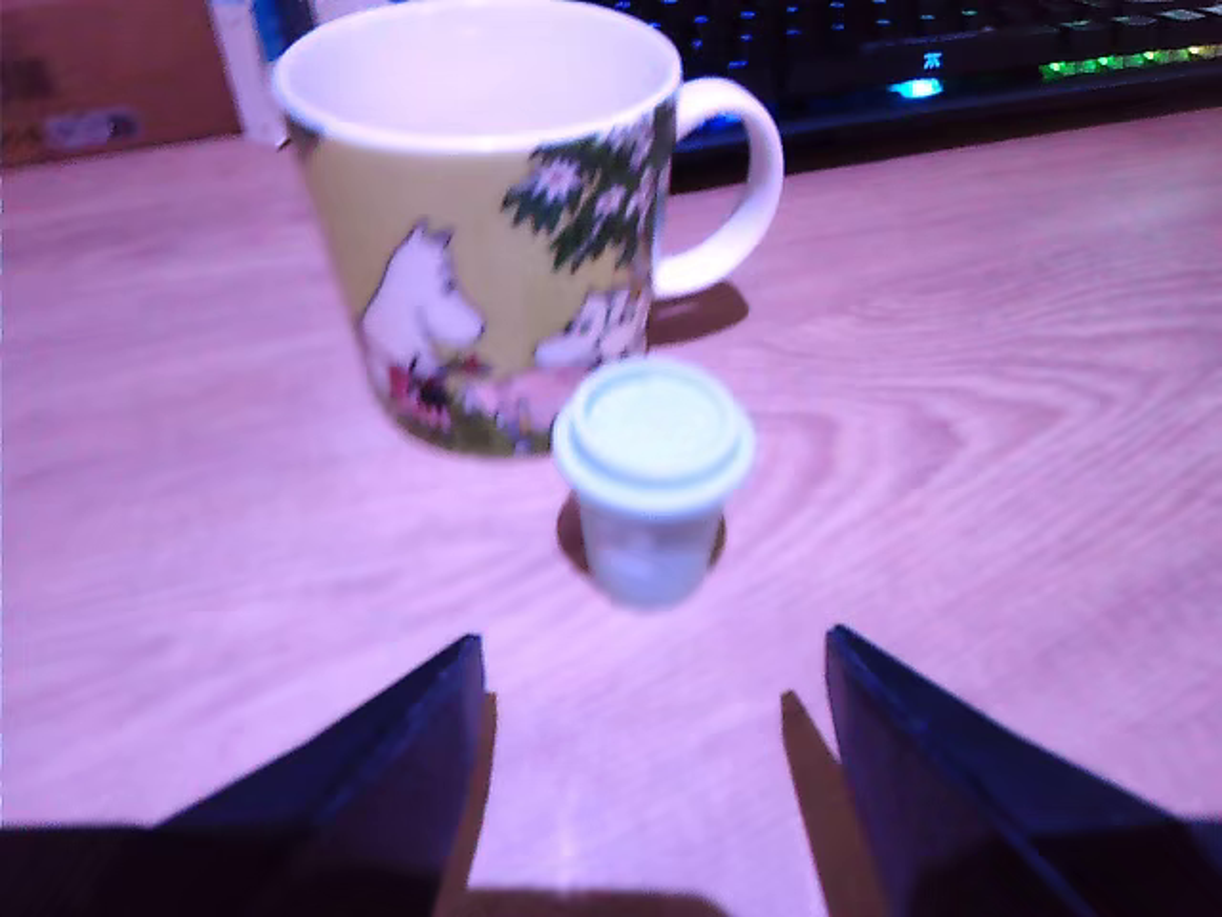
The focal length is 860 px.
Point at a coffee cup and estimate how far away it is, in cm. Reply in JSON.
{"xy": [499, 213], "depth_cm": 15.6}
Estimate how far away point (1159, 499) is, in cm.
19.8
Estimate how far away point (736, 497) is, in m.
0.197
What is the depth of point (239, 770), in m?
0.148
